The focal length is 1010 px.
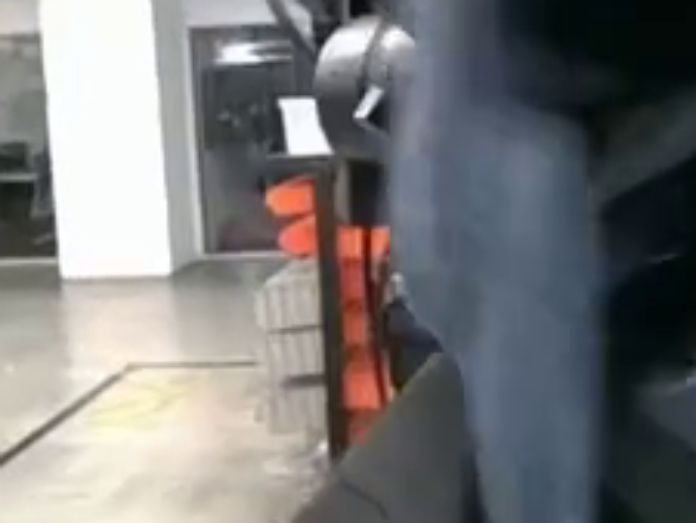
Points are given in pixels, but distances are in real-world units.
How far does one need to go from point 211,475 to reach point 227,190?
2.439 metres

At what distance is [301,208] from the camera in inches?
108.18

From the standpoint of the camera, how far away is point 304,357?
9.339ft

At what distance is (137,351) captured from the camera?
507.3cm

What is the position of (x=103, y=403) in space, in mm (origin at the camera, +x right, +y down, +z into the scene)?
(-1066, 620, 4460)

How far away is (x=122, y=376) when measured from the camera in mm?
4857

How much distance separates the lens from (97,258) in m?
5.675

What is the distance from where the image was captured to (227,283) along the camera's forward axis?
19.525 feet

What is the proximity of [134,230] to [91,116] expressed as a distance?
67.5cm

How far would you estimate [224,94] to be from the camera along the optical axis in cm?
561.0

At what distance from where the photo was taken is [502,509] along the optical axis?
0.078 metres

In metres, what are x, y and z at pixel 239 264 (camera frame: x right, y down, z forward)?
(-0.625, 0.013, 5.896)

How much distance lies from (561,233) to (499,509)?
22mm

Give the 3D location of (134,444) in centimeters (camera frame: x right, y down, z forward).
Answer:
(-82.7, 70.8, 396.5)

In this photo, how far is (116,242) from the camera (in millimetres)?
5669
